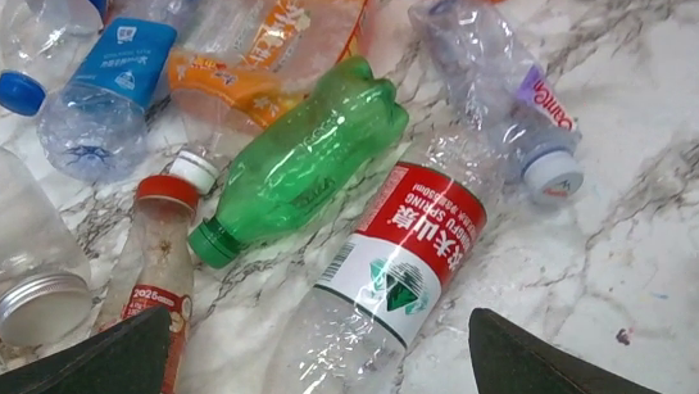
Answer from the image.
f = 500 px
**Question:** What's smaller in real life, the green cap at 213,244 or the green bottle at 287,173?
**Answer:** the green cap

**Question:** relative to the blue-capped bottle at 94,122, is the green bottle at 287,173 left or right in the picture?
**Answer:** right

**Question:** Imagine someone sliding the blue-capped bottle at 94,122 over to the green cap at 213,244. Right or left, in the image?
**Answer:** right

